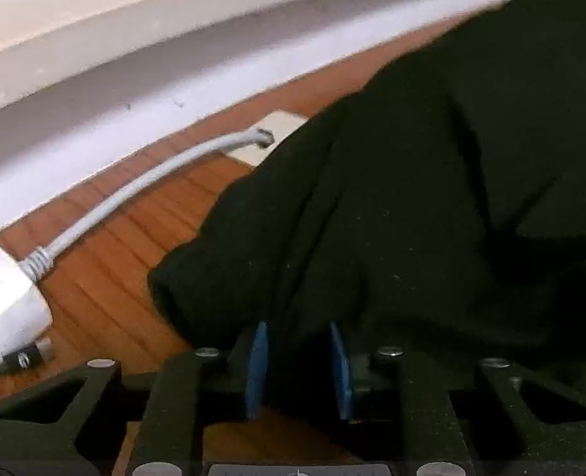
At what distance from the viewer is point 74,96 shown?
24.5cm

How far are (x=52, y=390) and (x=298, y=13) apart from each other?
13.35 inches

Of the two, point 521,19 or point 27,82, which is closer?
point 27,82

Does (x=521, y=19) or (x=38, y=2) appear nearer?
(x=38, y=2)

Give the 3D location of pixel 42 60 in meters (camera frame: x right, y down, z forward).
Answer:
(-0.109, -0.075, 0.180)

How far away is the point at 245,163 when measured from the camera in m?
0.289

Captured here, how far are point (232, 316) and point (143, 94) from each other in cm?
17.2

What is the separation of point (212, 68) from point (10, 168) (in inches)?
5.91

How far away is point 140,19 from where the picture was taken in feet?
0.684

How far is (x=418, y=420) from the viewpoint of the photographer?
72 millimetres

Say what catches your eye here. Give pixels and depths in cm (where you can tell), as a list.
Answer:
- black garment [515,194]
- wooden table [108,285]: 21.7 cm

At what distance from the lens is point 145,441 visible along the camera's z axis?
0.069 meters

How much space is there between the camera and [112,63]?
10.00 inches

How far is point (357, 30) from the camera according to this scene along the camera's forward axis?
41.4 centimetres

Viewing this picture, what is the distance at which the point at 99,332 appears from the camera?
0.197 m

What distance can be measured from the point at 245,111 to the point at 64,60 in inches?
6.43

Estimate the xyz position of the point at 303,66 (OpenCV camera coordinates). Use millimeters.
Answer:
(8, -140, 381)
